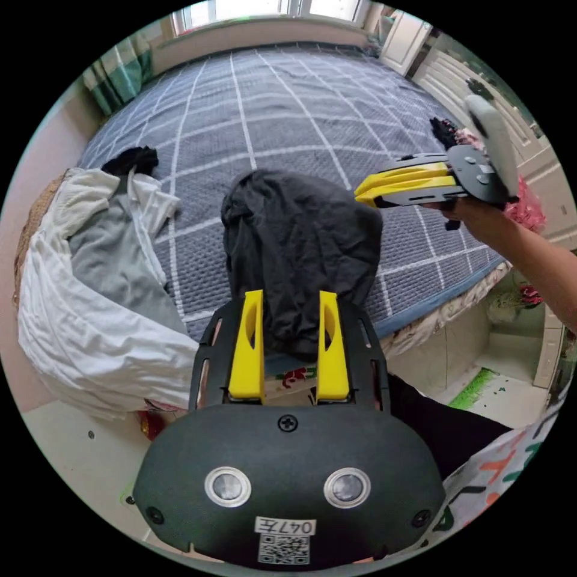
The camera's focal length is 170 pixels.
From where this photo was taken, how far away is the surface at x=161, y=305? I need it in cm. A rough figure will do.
About 23 centimetres.
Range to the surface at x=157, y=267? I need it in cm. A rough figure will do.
The depth is 24 centimetres.
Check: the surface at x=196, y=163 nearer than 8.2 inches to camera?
No.
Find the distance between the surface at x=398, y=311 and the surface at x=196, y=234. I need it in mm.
They're about 409 millimetres apart.
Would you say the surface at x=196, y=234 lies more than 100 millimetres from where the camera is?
Yes.
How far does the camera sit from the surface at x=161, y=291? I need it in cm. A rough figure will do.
Roughly 23 centimetres from the viewpoint.
